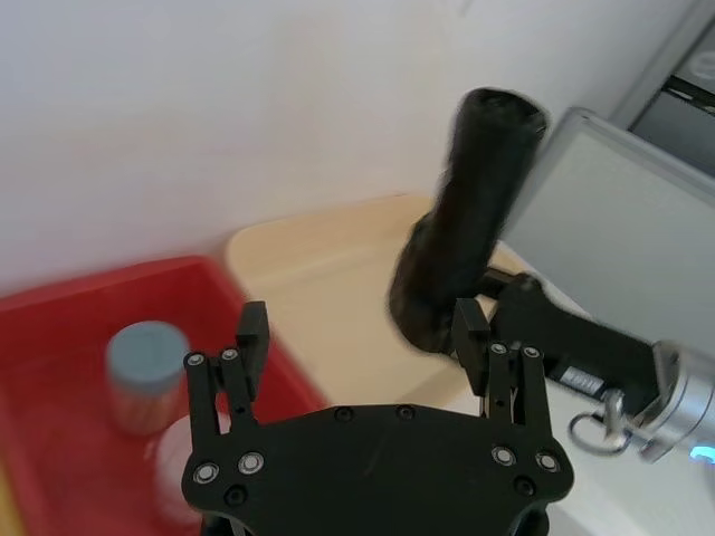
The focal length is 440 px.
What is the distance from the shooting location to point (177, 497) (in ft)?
0.82

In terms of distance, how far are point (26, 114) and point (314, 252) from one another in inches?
12.44

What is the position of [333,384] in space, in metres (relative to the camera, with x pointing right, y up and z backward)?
(-0.024, -0.108, -0.426)

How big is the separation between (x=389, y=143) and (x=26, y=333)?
38.7 cm

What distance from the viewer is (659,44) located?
850 mm

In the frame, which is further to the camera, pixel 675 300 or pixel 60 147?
pixel 675 300

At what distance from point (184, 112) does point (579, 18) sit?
55.8 centimetres

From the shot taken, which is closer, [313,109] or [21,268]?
[21,268]

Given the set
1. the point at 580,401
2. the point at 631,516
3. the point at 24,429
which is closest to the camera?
the point at 24,429

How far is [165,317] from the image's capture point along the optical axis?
405 mm

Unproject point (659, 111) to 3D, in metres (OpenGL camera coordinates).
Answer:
(0.638, 0.343, -0.922)

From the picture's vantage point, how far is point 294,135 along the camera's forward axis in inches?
15.95

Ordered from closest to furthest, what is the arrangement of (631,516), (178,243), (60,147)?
(60,147) → (178,243) → (631,516)

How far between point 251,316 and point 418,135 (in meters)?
0.43

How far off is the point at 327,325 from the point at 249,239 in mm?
124

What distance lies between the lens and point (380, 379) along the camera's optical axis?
0.45 meters

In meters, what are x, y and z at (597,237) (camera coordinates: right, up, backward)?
(0.435, 0.066, -0.798)

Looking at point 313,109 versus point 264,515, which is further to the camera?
point 313,109

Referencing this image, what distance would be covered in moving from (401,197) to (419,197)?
0.04 m

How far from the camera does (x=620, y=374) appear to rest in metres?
0.23

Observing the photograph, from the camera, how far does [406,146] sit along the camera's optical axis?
1.745 feet

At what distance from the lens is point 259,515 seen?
0.09 metres

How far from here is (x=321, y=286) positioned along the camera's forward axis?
0.52m
